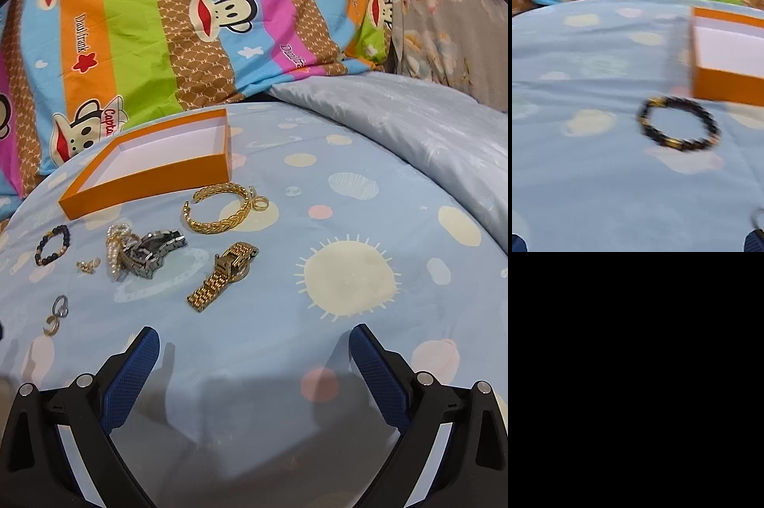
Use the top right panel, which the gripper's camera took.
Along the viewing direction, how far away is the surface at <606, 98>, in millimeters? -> 259 mm.
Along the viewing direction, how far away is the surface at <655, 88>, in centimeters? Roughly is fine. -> 27 cm.
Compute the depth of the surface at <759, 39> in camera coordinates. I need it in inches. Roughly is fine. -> 16 in.
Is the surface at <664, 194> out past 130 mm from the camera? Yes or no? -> Yes.
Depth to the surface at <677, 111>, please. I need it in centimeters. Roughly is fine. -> 25 cm.
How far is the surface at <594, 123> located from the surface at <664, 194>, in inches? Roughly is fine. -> 3 in.
